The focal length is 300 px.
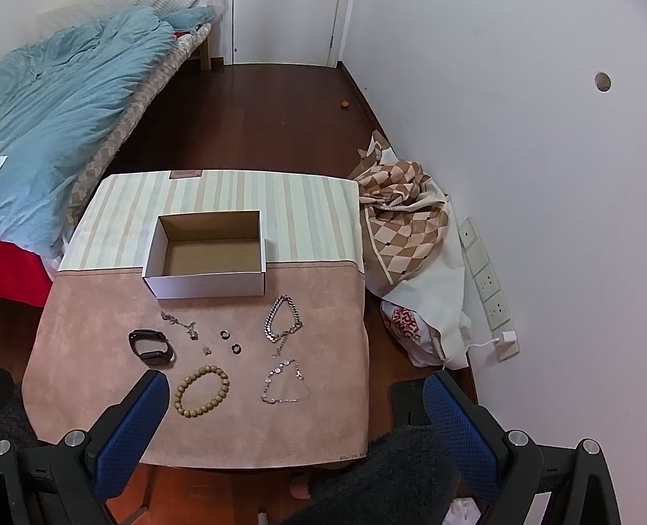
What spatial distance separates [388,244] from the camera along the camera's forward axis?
3.038 feet

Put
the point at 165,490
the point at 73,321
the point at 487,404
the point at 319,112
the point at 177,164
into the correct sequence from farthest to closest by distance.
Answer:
1. the point at 319,112
2. the point at 177,164
3. the point at 487,404
4. the point at 165,490
5. the point at 73,321

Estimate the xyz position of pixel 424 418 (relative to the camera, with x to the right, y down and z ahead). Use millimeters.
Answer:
(316, 463, 794)

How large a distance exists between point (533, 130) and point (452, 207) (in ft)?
1.421

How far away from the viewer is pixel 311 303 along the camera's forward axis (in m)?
0.478

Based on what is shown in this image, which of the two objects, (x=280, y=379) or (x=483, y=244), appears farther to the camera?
(x=483, y=244)

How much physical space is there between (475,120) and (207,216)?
0.836m

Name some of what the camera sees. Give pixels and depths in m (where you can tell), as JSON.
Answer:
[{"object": "empty white cardboard box", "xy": [208, 257], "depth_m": 0.490}, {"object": "thick silver chain", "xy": [281, 325]}, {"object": "black wristband", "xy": [151, 345], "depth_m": 0.390}, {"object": "checkered cloth", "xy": [402, 217], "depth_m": 0.964}, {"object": "wooden bead bracelet", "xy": [201, 390]}, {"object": "thin silver chain", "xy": [286, 385]}]

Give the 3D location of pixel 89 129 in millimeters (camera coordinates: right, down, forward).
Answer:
(-569, -354, 538)

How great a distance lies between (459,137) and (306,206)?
0.660 meters

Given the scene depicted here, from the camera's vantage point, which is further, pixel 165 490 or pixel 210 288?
pixel 165 490

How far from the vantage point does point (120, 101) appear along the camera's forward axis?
0.666 metres

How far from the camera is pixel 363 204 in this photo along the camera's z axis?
0.960m

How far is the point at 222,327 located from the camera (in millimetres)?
430

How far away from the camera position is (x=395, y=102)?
134.6 centimetres

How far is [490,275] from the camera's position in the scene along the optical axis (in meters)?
0.787

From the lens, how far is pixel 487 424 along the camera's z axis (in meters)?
0.073

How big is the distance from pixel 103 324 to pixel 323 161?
122.6 centimetres
